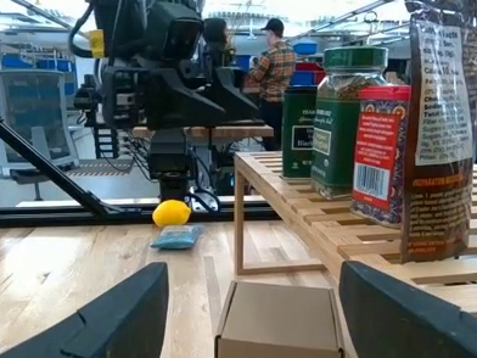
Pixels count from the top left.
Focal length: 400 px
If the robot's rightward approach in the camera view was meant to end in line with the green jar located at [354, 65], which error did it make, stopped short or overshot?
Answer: stopped short
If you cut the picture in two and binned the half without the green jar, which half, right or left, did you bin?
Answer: left
